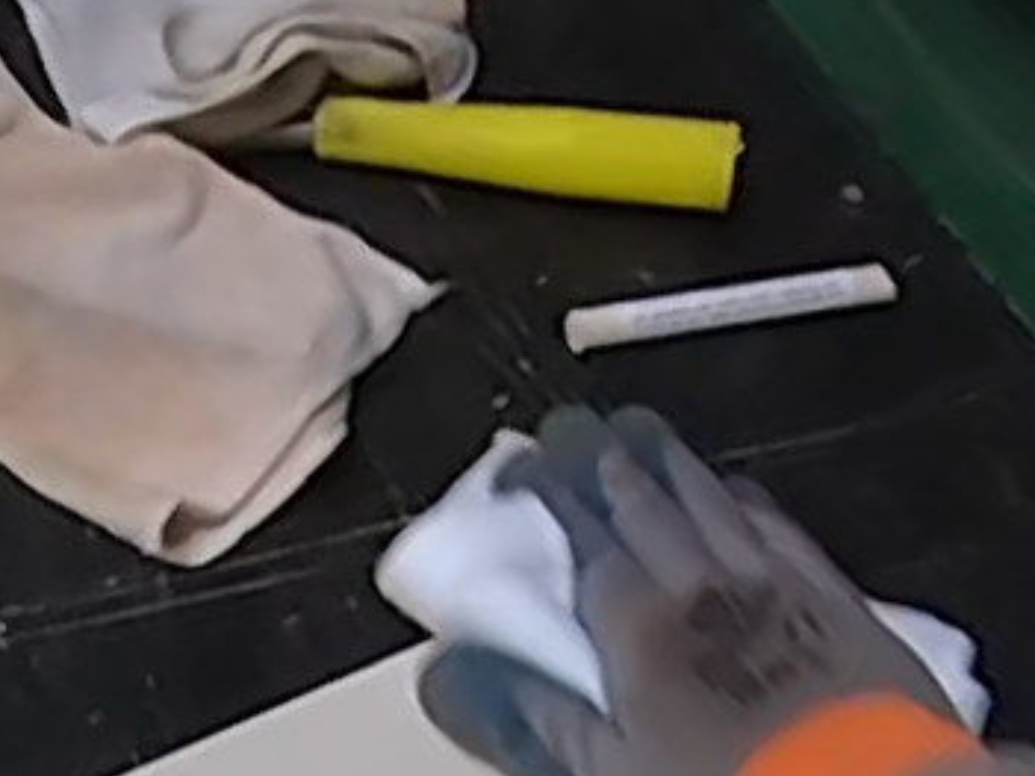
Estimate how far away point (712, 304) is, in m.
0.56
